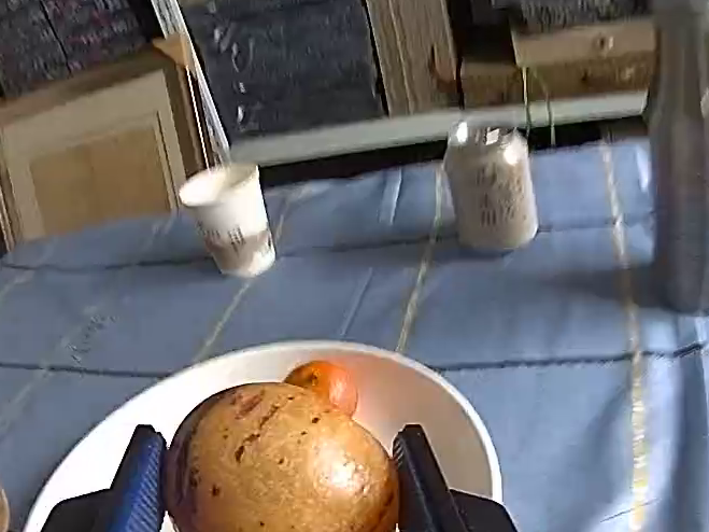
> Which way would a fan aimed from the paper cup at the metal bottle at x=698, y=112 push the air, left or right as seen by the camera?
Right
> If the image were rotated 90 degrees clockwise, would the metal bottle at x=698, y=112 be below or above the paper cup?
Below
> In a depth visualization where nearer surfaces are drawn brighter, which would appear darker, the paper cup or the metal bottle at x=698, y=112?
The paper cup
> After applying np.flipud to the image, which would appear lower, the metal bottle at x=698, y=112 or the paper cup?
The metal bottle
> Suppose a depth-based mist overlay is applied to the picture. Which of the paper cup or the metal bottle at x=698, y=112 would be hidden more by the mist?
The paper cup
